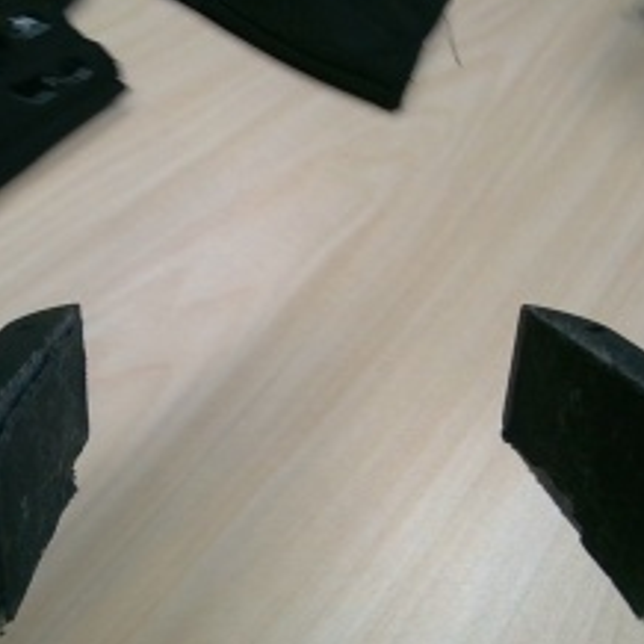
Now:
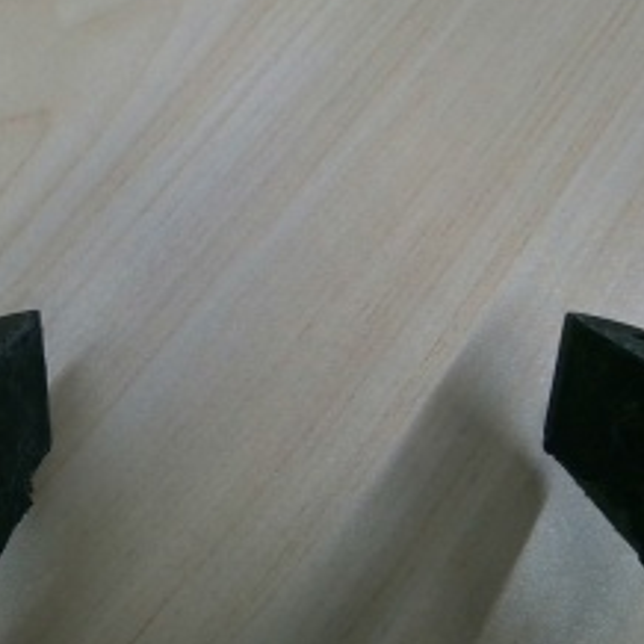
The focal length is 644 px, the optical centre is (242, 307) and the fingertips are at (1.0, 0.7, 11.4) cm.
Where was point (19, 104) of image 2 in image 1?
[153, 358]
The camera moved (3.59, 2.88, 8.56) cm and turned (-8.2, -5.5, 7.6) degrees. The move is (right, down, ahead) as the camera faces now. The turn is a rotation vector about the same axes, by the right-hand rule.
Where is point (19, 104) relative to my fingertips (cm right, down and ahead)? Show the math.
Match in image 1: (153, 358)
Lens distortion: small
Corrected for the turn = (153, 358) rotated by (8.2, 5.5, -7.6) degrees = (217, 273)
Disparity in x = 217 - 19 = 198 px
Pixels from centre = 217 - 242 = -25 px
Depth = (focal length * move right - pixels from centre * move ahead) / disparity = (644 * 3.59 - (-25) * 8.56) / 198 = (2311.96 - (-214)) / 198 = 2525.96 / 198 = 12.8 cm
Right of the camera = (x - centre x) * depth / focal length = (19 - 242) * 12.8 / 644 = -4.4 cm
Down from the camera = (y - centre y) * depth / focal length = (104 - 307) * 12.8 / 644 = -4.0 cm
From the fingertips = (right, down, depth) - fingertips = (-4.4, -4.0, 12.8) - (1.0, 0.7, 11.4) = (-5.4, -4.7, 1.4) cm
Would the fingertips close on that exact spot? no
